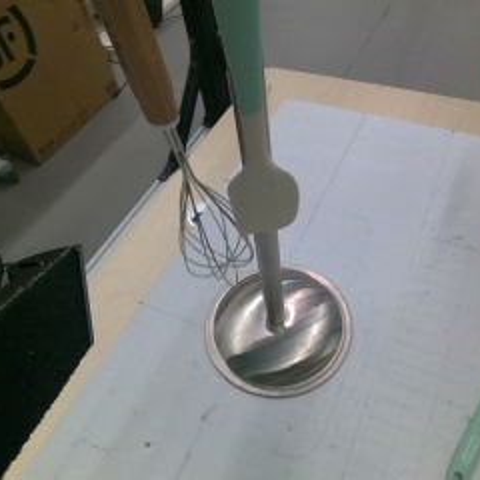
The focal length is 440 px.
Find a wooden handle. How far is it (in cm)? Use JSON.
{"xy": [135, 35], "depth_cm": 17.5}
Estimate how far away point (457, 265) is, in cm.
46.4
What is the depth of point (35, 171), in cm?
161.8
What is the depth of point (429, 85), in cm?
167.9
